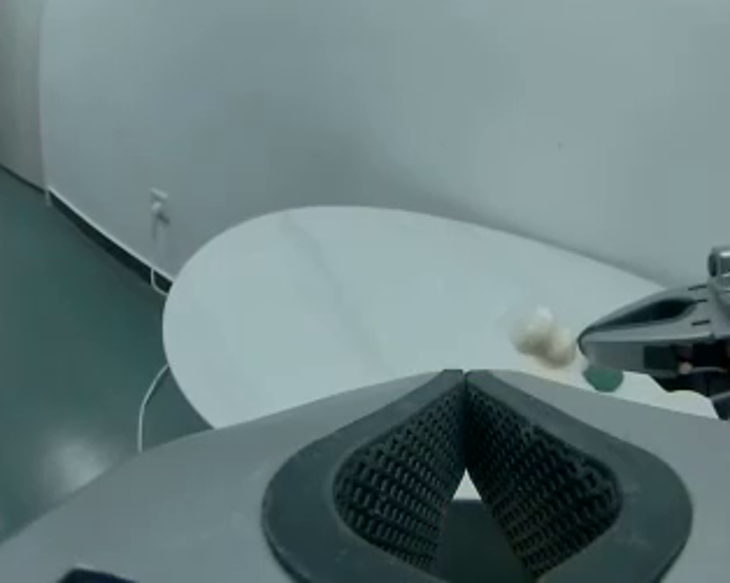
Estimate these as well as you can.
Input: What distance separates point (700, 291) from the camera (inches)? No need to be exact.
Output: It's 8 in away.
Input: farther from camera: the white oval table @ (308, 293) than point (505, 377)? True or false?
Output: True.
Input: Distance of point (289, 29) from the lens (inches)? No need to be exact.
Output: Close to 28 in.
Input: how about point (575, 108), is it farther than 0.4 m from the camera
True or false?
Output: True.
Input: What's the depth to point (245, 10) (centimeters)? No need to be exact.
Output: 75 cm, roughly.
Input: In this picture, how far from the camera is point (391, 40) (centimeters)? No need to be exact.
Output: About 63 cm.
